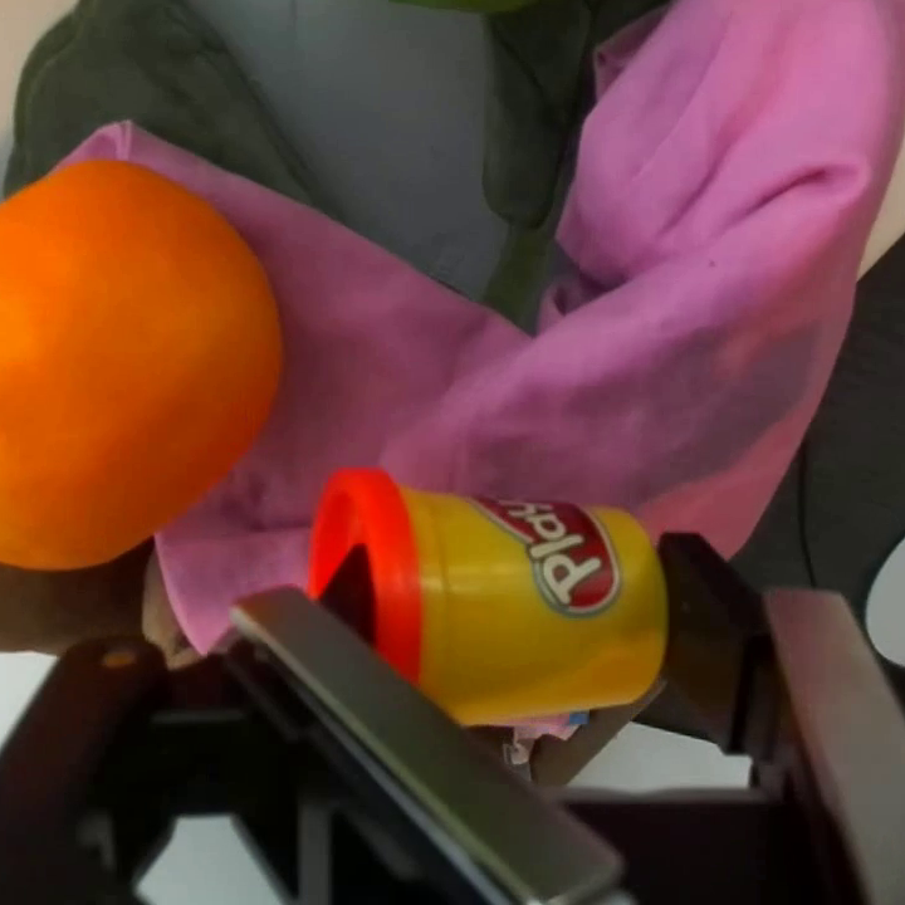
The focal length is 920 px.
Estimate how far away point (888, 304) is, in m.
1.330
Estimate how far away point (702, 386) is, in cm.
17.1
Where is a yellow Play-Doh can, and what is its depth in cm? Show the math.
Position in the image: (512, 616)
Endpoints: (310, 579), (667, 639)
Size in pixels = sqrt((667 - 310)^2 + (639 - 579)^2) = 362 px
True size: about 6.0 cm
Depth = focal length * true size / size in pixels = 920 * 6.0 / 362 = 15.2 cm
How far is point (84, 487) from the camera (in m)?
0.147
